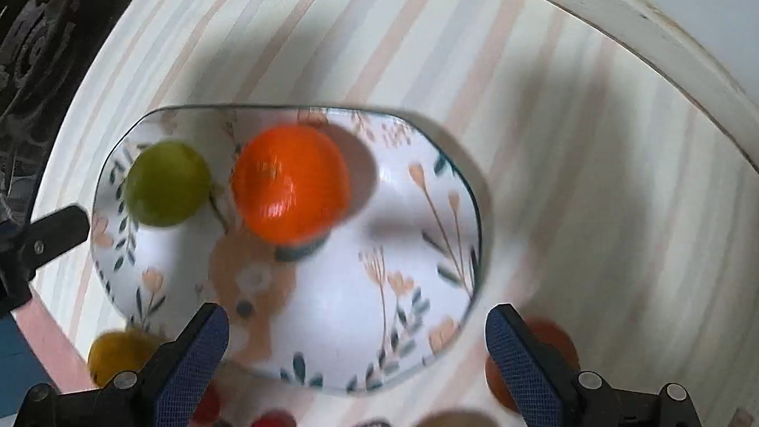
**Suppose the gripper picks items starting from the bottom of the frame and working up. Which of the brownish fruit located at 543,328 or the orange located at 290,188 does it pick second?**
the orange

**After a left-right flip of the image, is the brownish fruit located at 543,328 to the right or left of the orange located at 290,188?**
left

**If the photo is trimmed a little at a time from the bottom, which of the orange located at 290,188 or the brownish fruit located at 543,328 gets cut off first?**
the brownish fruit

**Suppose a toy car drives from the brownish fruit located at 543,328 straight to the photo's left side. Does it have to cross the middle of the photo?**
yes

